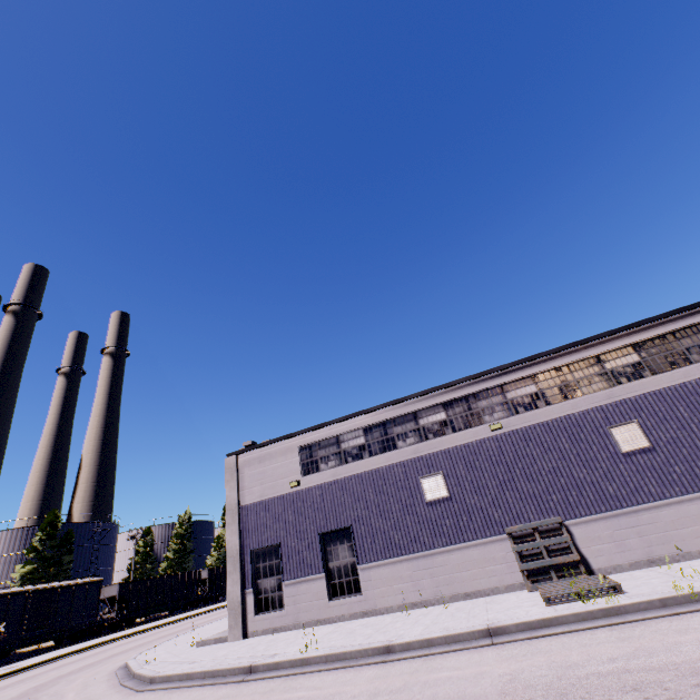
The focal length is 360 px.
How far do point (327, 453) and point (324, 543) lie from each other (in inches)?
150

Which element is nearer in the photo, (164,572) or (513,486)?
(513,486)

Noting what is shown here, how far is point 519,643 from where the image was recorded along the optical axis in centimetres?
804

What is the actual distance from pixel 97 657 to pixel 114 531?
4109cm

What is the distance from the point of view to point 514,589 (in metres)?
12.4

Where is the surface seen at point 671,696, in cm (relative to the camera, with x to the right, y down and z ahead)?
(432, 467, 477)

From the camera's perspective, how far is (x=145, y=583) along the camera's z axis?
130 feet

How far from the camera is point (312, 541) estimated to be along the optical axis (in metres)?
15.5

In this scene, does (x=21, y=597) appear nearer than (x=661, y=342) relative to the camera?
No

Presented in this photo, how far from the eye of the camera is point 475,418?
50.2 feet

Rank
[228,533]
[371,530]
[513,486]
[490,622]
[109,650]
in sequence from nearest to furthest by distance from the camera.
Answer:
[490,622]
[513,486]
[371,530]
[228,533]
[109,650]

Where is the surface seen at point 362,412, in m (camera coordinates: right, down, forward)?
(0.59, 3.06, 16.99)

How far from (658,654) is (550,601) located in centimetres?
437

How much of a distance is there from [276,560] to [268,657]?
208 inches

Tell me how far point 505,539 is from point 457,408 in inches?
204

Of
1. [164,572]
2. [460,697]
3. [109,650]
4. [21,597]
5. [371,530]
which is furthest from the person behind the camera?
[164,572]

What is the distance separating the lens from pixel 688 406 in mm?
12712

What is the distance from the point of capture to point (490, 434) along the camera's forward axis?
14.7m

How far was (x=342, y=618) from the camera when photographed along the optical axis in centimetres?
1390

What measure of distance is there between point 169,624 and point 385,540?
31.5m

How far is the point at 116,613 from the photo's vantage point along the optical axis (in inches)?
1410

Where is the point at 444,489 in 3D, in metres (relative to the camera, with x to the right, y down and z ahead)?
(3.85, 5.72, 14.45)

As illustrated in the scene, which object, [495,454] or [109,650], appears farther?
[109,650]
